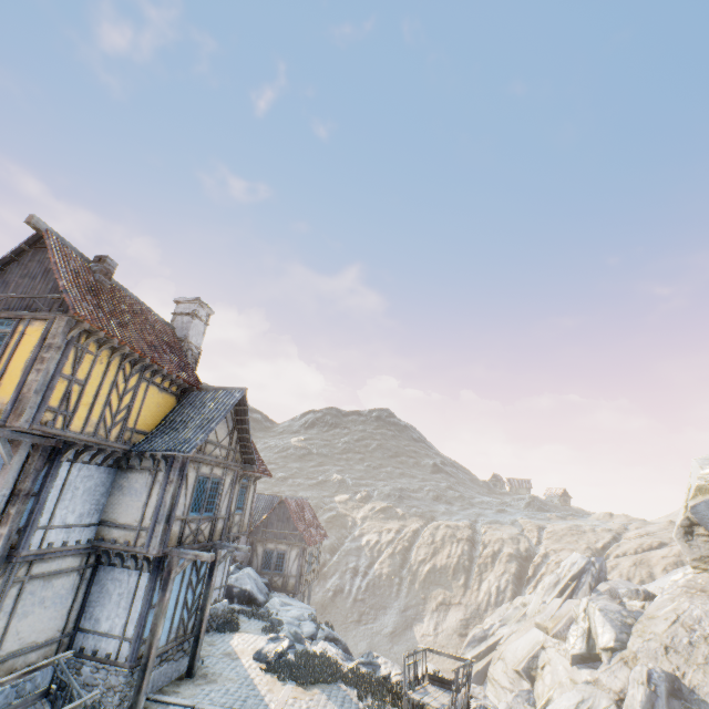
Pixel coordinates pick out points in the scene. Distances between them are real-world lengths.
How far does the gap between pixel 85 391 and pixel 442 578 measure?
51994mm

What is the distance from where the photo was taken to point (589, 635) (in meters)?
27.6

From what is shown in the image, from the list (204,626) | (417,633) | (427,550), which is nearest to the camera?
(204,626)

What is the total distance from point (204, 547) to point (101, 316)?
9.05 meters

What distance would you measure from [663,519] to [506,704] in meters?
66.1

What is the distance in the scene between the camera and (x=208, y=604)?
13039 mm

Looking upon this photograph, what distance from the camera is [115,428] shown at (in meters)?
11.4

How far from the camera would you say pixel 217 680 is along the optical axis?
1216cm

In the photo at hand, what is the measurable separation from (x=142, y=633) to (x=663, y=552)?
58.0 m

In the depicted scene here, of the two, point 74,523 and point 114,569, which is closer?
point 74,523

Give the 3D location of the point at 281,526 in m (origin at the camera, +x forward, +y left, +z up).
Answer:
(25.69, 5.26, -12.48)

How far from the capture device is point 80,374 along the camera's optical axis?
10.0m

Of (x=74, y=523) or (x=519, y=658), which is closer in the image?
(x=74, y=523)

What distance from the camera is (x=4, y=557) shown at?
9000 mm

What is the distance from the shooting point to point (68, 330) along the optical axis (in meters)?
9.64

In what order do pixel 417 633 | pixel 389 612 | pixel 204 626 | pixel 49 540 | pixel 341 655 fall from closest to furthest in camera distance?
1. pixel 49 540
2. pixel 204 626
3. pixel 341 655
4. pixel 417 633
5. pixel 389 612

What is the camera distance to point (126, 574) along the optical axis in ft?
37.3

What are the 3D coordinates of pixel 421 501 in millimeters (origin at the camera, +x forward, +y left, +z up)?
(78812, -14900, -32633)

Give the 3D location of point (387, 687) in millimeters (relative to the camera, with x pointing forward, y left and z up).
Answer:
(12492, -1152, -11731)

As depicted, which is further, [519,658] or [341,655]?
[519,658]

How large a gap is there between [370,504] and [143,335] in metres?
69.8

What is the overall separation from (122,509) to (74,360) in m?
5.24

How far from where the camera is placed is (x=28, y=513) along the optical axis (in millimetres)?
9531
